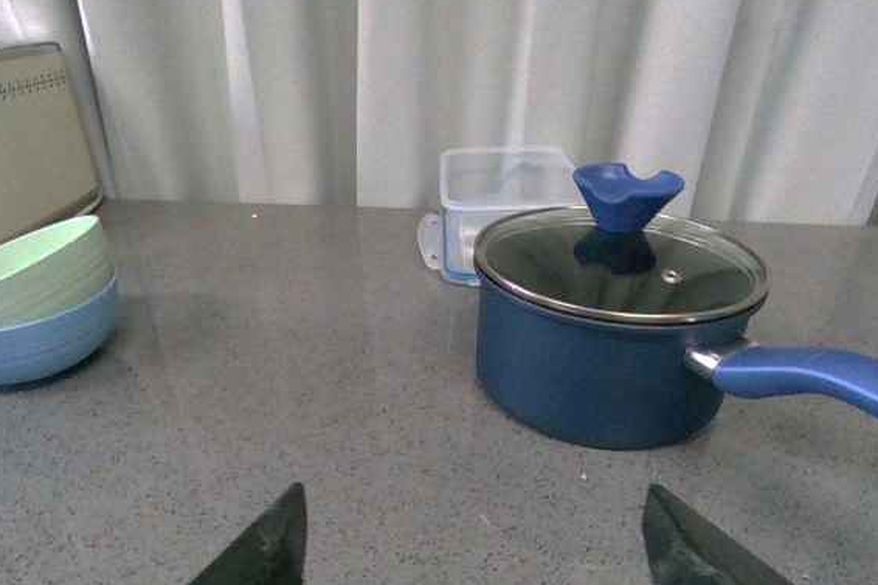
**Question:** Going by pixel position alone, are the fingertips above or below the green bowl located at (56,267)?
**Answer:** below

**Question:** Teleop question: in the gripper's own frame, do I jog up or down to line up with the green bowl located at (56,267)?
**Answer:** down

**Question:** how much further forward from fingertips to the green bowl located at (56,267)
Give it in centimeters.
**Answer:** 28.3 cm

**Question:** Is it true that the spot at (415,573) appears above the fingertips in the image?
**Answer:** no

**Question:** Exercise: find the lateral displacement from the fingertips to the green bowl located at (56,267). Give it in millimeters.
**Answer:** 231 mm left

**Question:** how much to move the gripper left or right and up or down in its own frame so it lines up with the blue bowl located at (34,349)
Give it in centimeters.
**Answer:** 24.7 cm left, 11.8 cm down

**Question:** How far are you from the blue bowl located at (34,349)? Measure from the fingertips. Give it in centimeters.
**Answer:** 37.9 cm

